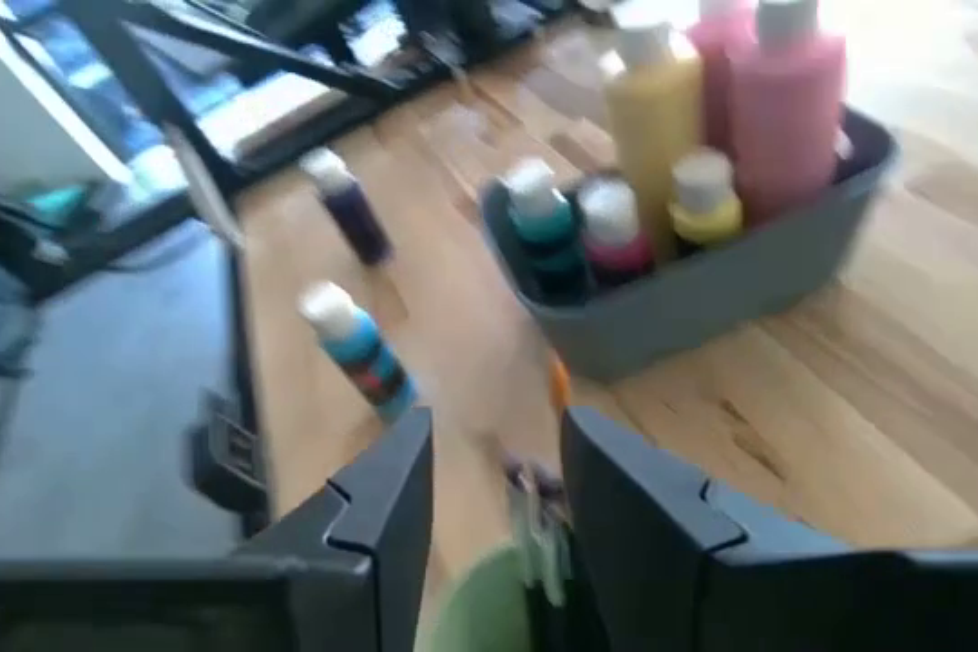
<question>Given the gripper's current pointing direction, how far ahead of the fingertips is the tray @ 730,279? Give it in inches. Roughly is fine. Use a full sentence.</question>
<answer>Only counting the approach direction, the tray @ 730,279 is forward of the fingertip plane by 8 in.</answer>
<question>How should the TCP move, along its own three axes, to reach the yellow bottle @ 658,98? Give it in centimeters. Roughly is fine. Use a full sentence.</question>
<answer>In gripper coordinates, the offset from the fingertips to the yellow bottle @ 658,98 is 9 cm to the right, 6 cm up and 22 cm forward.</answer>
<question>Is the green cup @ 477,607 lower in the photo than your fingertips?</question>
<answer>Yes.</answer>
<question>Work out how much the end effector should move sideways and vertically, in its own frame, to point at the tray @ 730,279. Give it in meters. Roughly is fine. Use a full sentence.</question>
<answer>To center the tray @ 730,279 on the tool axis, the gripper moves 0.13 m to the right and 0.03 m down.</answer>
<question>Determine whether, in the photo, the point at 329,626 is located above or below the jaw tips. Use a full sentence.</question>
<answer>The point at 329,626 appears below the jaw tips in the photo.</answer>
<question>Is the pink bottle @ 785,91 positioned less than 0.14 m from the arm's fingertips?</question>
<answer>no</answer>
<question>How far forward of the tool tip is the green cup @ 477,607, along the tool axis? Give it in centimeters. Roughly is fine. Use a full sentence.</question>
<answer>The axial distance from the jaws to the green cup @ 477,607 is 5 cm.</answer>
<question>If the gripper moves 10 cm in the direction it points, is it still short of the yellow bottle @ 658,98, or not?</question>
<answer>yes</answer>
